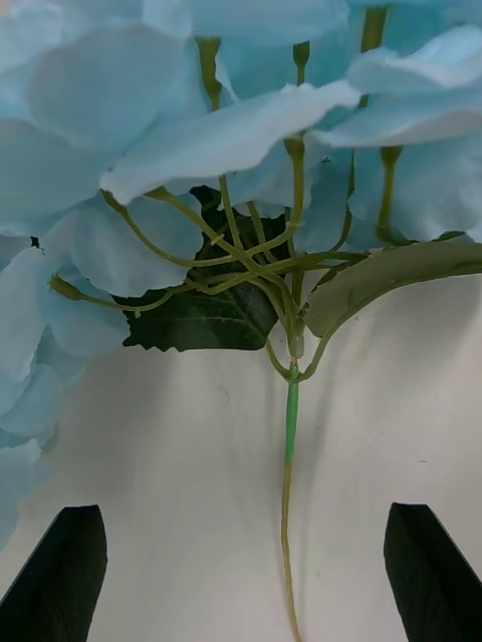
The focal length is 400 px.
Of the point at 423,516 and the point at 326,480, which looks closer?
the point at 423,516

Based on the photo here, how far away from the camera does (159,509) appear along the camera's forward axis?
178mm

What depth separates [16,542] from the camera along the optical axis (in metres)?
0.20

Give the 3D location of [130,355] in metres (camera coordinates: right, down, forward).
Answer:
(-0.042, 0.013, 0.158)

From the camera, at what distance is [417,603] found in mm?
89

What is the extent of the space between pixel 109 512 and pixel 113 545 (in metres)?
0.02

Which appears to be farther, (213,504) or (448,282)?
(213,504)

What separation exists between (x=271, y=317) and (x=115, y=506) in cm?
11.6

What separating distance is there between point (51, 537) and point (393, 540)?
0.09m

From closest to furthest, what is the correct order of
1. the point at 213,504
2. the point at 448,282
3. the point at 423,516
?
the point at 423,516, the point at 448,282, the point at 213,504

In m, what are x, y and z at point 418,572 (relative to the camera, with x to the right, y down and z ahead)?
(0.041, 0.057, 0.088)

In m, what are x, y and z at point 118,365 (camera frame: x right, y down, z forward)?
(-0.048, 0.018, 0.160)

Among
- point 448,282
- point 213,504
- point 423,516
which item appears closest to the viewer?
point 423,516

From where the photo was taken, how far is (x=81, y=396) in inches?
6.58

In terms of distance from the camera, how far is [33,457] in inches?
5.90

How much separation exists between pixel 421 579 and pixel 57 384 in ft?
0.40

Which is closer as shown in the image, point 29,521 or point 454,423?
point 454,423

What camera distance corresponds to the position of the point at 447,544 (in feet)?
0.29

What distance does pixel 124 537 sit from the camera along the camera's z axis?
7.30 inches

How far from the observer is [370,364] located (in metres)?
0.15

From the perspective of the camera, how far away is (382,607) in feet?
0.58

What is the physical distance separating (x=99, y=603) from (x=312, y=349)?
176 mm

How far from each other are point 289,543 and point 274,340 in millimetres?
95
